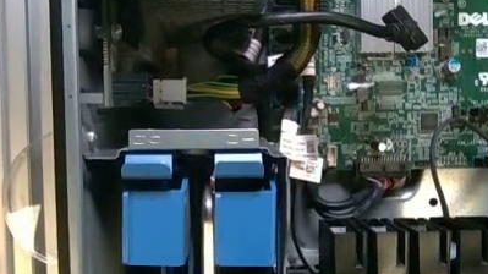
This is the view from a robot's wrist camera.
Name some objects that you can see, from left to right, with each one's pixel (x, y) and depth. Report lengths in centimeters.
1. clear plastic disc: [28, 192], 32.9 cm
2. black cable connector: [406, 32], 23.9 cm

